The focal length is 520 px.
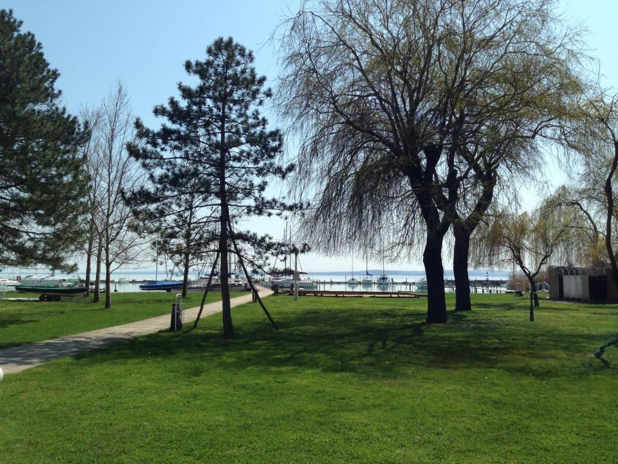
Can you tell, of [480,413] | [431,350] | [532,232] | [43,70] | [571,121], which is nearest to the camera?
[480,413]

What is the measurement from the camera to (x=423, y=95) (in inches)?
603

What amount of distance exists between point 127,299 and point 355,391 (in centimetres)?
2685

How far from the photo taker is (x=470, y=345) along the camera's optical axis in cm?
1275

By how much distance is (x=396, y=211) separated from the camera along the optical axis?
16.0 m

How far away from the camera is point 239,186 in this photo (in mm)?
15664

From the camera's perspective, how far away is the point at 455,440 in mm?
5562

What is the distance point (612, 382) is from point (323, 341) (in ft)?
22.2

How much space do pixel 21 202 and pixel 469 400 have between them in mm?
17563

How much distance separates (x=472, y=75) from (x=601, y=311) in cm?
1541

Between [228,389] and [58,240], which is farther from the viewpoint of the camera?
[58,240]

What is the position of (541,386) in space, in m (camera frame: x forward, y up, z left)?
(8.21, -2.45, -3.67)

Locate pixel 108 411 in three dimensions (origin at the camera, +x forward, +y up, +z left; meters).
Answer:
(6.59, -2.28, 2.54)

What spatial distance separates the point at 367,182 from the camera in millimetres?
15531

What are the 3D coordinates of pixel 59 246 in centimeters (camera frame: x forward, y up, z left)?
(2070, -59, 995)

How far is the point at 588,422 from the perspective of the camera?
6227 millimetres

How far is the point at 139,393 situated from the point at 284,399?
2.16 meters

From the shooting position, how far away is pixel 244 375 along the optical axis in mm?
8961

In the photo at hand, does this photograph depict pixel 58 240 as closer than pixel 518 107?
No

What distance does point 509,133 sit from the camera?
14859 mm

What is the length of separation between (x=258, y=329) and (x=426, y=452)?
11.3 m

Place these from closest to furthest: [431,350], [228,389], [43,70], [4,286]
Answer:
[228,389], [431,350], [43,70], [4,286]

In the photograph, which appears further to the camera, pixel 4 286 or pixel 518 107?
pixel 4 286
